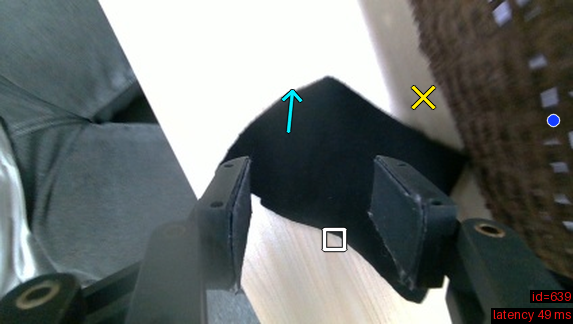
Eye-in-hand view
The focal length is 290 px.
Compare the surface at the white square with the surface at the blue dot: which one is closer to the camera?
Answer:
the surface at the blue dot
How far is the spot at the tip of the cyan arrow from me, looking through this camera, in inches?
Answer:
7.1 inches
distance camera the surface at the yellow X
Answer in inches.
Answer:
6.7 inches
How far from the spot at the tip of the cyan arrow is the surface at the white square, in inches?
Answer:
3.9 inches
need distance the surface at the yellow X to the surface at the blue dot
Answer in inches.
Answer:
3.1 inches
